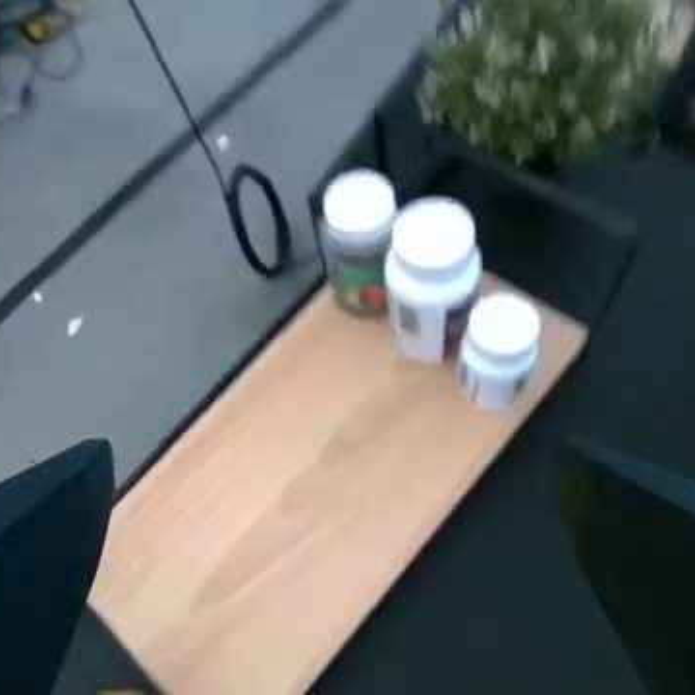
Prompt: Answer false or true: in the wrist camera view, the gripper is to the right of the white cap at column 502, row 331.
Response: False

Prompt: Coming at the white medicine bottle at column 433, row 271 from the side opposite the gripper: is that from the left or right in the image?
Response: Right

